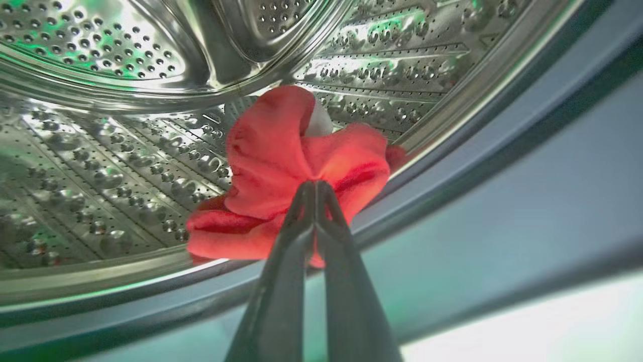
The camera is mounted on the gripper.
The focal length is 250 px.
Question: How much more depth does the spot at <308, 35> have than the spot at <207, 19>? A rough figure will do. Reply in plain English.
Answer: Just about 5 centimeters.

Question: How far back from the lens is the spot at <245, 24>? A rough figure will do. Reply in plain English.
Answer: Its depth is about 33 centimeters.

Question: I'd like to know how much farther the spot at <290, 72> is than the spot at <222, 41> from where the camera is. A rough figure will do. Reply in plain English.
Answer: 5 centimeters behind.

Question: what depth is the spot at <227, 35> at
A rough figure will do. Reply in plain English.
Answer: Maybe 33 centimeters.

